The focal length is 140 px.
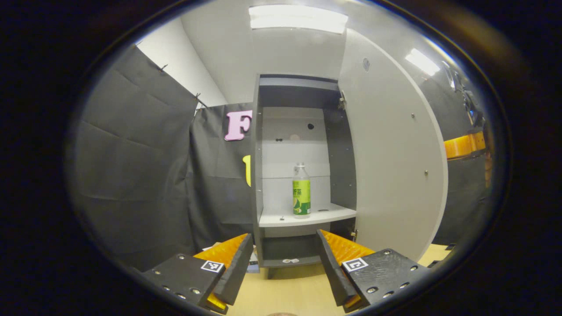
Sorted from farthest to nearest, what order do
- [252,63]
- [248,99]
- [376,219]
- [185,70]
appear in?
[248,99], [252,63], [185,70], [376,219]

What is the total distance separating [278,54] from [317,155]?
230.0 cm

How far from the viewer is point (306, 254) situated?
17.59 inches

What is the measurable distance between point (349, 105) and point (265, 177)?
1.791 feet

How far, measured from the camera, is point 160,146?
0.750 m

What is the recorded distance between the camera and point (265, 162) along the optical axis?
724 mm

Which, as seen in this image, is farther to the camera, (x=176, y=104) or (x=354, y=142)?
(x=176, y=104)

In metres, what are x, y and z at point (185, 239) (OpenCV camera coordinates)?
(-0.753, 0.720, 0.742)

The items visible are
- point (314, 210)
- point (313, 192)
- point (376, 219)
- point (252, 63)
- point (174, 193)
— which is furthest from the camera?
point (252, 63)

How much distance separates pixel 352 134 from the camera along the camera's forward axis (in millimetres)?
476

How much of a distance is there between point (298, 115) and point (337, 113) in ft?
0.870

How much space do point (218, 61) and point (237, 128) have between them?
1.932 meters

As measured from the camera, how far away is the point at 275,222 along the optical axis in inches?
17.02

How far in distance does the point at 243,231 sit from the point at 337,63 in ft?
10.233

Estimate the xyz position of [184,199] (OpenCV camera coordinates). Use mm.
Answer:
(-782, 374, 899)

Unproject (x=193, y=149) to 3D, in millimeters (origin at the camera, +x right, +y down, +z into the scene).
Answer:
(-788, -107, 1097)

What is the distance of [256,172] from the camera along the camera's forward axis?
0.458 metres

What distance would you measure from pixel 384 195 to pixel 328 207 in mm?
339

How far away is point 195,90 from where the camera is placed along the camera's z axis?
1.695 meters

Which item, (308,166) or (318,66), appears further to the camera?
(318,66)

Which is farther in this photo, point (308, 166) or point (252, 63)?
point (252, 63)

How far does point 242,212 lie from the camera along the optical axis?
97.7 cm

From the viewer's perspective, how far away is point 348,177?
1.746 ft
